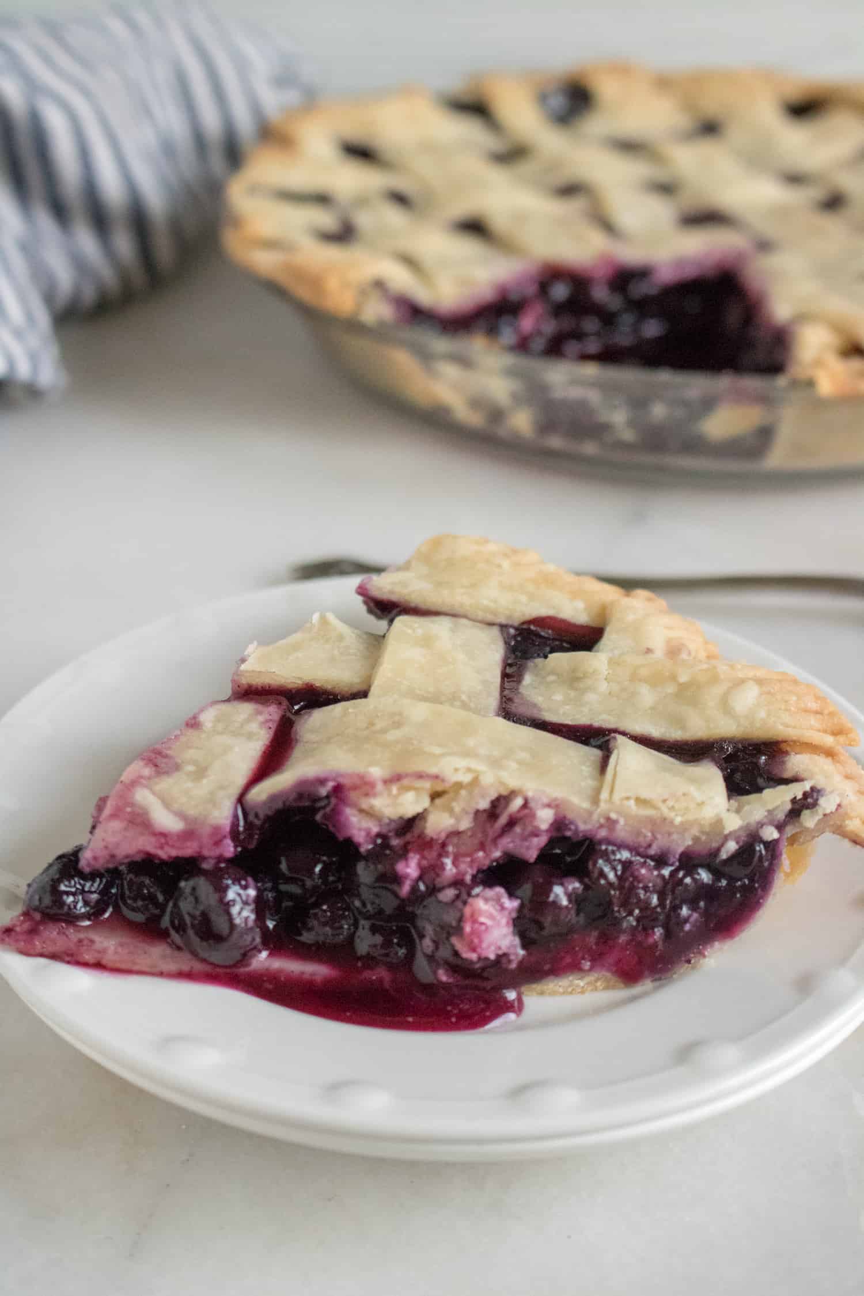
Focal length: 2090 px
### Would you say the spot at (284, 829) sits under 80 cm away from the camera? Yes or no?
Yes.

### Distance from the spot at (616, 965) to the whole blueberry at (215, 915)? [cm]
About 6.3 cm.

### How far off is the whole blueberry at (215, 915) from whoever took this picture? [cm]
About 32.0 cm.

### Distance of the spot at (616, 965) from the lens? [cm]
About 32.7 cm.

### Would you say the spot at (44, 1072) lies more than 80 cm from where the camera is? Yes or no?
No.

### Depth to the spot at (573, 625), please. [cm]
About 37.2 cm.

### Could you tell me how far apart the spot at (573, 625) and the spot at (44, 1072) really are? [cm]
About 11.9 cm.

